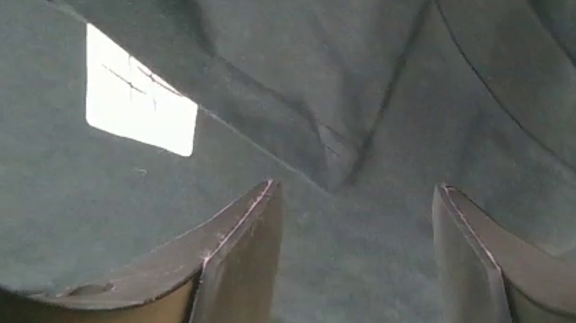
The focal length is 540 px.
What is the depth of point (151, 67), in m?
0.21
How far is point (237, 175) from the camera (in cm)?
21.3
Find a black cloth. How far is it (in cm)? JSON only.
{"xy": [385, 28], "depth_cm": 17.8}
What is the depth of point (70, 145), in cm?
23.1
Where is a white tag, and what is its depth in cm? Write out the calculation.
Pixel: (133, 104)
Edge pixels: (88, 72), (191, 151)
Span in pixels = sqrt((191 - 88)^2 + (151 - 72)^2) = 130 px
True span: about 5.3 cm
Depth = focal length * true span / span in pixels = 540 * 5.3 / 130 = 22.0 cm
